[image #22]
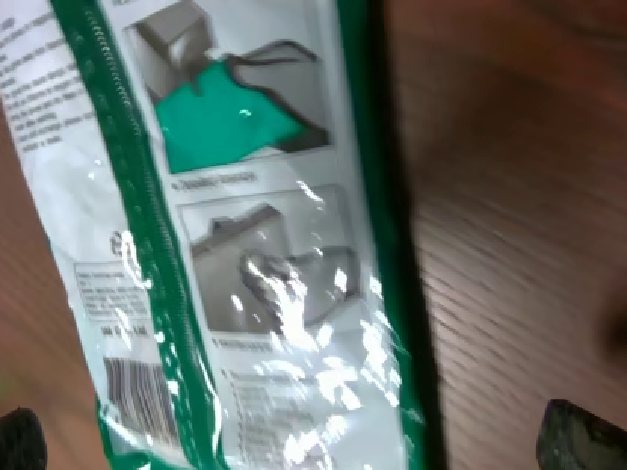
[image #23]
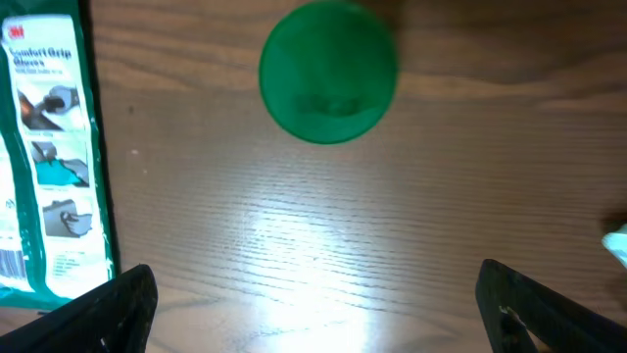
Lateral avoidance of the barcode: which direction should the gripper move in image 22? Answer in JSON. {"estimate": "right"}
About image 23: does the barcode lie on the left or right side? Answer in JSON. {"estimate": "left"}
